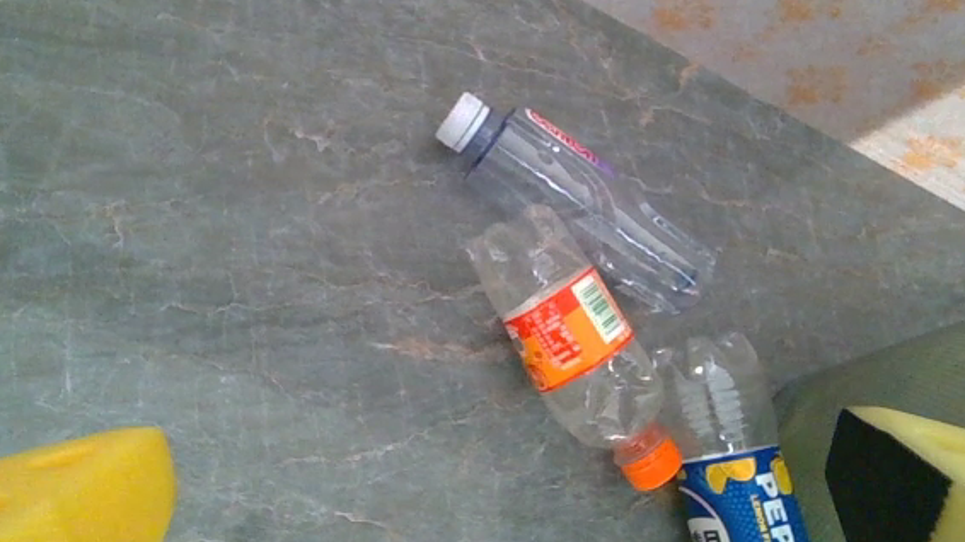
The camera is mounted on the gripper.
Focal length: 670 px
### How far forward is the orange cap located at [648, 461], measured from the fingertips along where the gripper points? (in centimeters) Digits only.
17.9

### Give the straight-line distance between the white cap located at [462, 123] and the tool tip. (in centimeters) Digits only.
28.9

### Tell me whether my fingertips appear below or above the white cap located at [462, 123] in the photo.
below

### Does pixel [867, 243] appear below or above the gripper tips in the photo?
above

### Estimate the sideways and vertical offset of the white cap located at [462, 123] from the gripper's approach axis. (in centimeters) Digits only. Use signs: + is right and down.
(-2.0, 5.4)

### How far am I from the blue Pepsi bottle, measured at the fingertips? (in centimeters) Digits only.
29.5

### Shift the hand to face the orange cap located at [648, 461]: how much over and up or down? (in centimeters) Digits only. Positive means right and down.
(7.7, 19.7)

